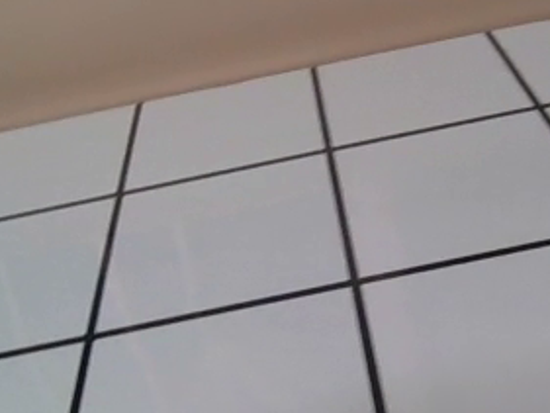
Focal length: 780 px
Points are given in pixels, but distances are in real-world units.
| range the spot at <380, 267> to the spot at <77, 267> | 130 mm |
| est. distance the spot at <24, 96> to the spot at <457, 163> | 272 mm |
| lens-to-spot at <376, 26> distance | 467 mm |
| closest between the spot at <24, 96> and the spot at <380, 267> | The spot at <380, 267> |
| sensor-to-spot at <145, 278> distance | 314 mm |
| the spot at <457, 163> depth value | 336 mm |
